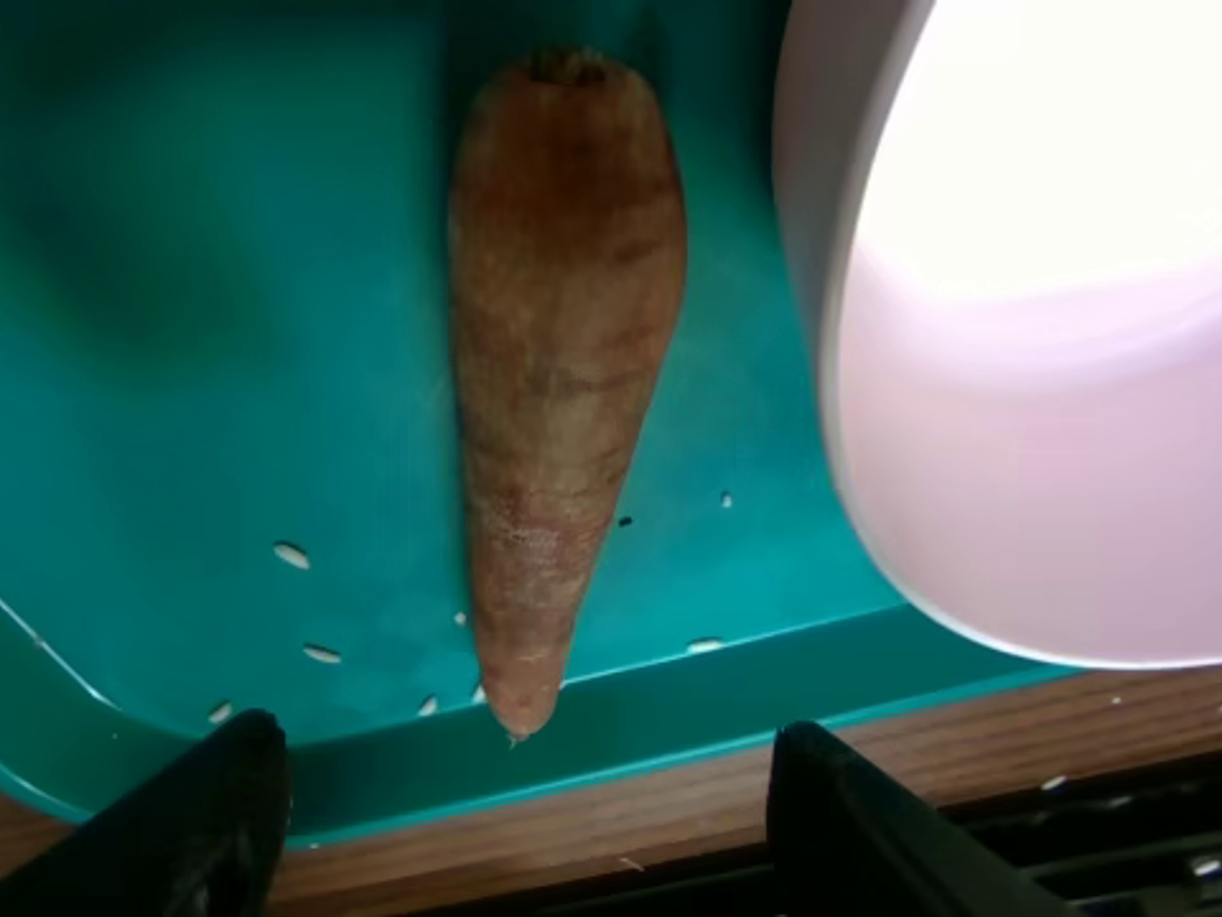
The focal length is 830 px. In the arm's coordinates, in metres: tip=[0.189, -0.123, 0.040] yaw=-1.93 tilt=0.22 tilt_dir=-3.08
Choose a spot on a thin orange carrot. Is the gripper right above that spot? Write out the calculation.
Thin orange carrot: pixel (563, 383)
Going straight down, the gripper lands at: (510, 582)
Gap right in the image ≈ 0.005 m
Gap up in the image ≈ 0.037 m
Image right, in the arm's axes = (cos(yaw), sin(yaw)) = (cos(-1.93), sin(-1.93)) = (-0.352, -0.936)
Image up, in the arm's axes = (-sin(yaw), cos(yaw)) = (0.936, -0.352)
Move = gap right * image right + gap up * image up = 0.005 * (-0.352, -0.936) + 0.037 * (0.936, -0.352) = (0.033, -0.018) m
Goal = tip + move = (0.189, -0.123) + (0.033, -0.018) = (0.222, -0.141) m
Length of the move = sqrt(0.033^2 + (-0.018)^2) = 0.038 m
Lined up (within 0.02 m)? 0.038 >= 0.02, so no
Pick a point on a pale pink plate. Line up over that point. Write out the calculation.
Pale pink plate: pixel (1090, 332)
Going straight down, the gripper lands at: (510, 582)
Gap right in the image ≈ 0.086 m
Gap up in the image ≈ 0.028 m
Image right, in the arm's axes = (cos(yaw), sin(yaw)) = (cos(-1.93), sin(-1.93)) = (-0.352, -0.936)
Image up, in the arm's axes = (-sin(yaw), cos(yaw)) = (0.936, -0.352)
Move = gap right * image right + gap up * image up = 0.086 * (-0.352, -0.936) + 0.028 * (0.936, -0.352) = (-0.004, -0.090) m
Goal = tip + move = (0.189, -0.123) + (-0.004, -0.090) = (0.185, -0.213) m
Length of the move = sqrt((-0.004)^2 + (-0.090)^2) = 0.090 m
Lined up already (within 0.02 m)? 0.090 >= 0.02, so no
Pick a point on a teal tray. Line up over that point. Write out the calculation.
Teal tray: pixel (98, 383)
Going straight down, the gripper lands at: (510, 582)
Gap right in the image ≈ -0.057 m
Gap up in the image ≈ 0.023 m
Image right, in the arm's axes = (cos(yaw), sin(yaw)) = (cos(-1.93), sin(-1.93)) = (-0.352, -0.936)
Image up, in the arm's axes = (-sin(yaw), cos(yaw)) = (0.936, -0.352)
Move = gap right * image right + gap up * image up = -0.057 * (-0.352, -0.936) + 0.023 * (0.936, -0.352) = (0.042, 0.045) m
Goal = tip + move = (0.189, -0.123) + (0.042, 0.045) = (0.231, -0.078) m
Length of the move = sqrt(0.042^2 + 0.045^2) = 0.062 m
Lined up already (within 0.02 m)? 0.062 >= 0.02, so no
